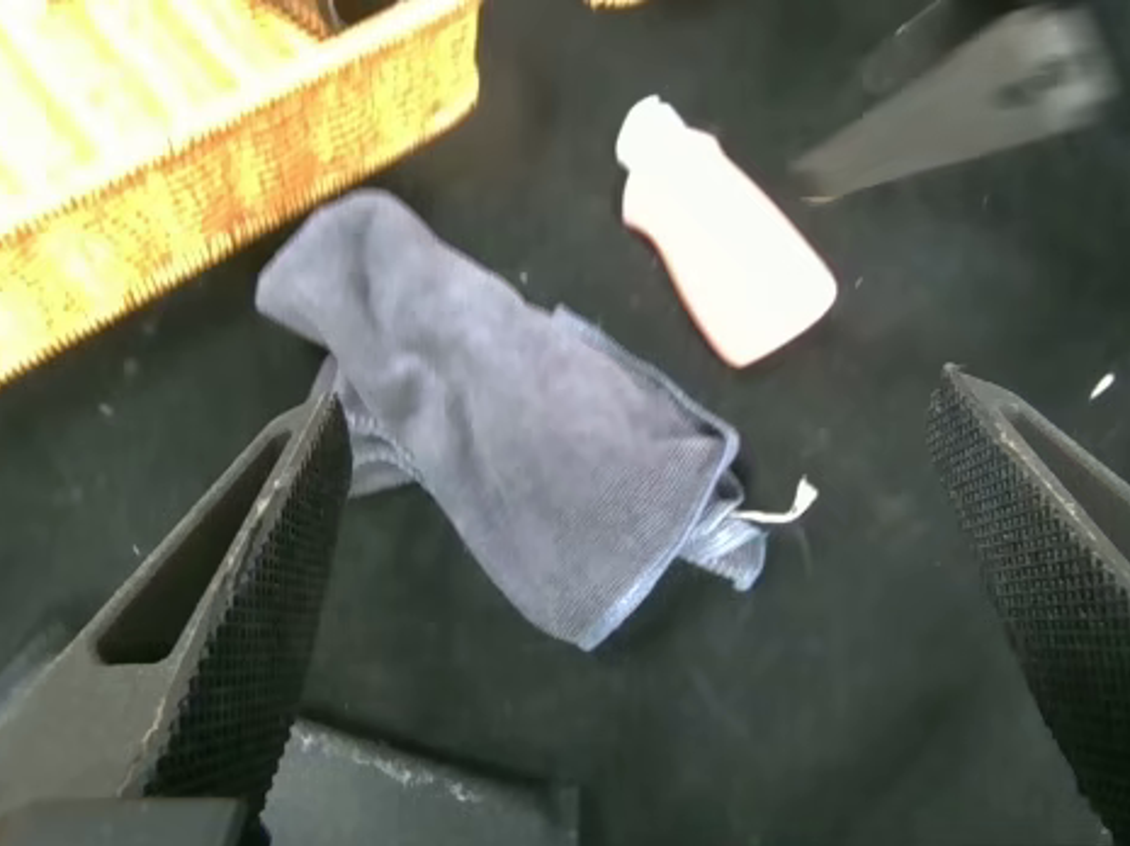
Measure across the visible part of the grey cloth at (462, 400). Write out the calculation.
Actual size ≈ 16.1 cm
Opposite edges: (271, 262), (676, 556)
Size in the image = √((676 - 271)² + (556 - 262)²) = 500 px
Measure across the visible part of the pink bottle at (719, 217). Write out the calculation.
Actual size ≈ 4.9 cm
Opposite edges: (666, 261), (757, 188)
Size in the image = √((757 - 666)² + (261 - 188)²) = 117 px
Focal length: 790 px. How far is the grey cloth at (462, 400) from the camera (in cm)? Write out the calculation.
Depth = focal length · actual size / size in the image = 790 · 16.1 / 500 = 25.4 cm
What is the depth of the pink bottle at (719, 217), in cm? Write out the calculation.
Depth = focal length · actual size / size in the image = 790 · 4.9 / 117 = 33.1 cm
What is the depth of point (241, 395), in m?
0.282
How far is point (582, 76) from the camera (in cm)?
36.7
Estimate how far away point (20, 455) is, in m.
0.261
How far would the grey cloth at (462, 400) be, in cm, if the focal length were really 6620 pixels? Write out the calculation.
Depth = focal length · actual size / size in the image = 6620 · 16.1 / 500 = 213.2 cm
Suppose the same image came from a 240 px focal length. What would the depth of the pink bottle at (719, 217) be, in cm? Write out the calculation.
Depth = focal length · actual size / size in the image = 240 · 4.9 / 117 = 10.1 cm
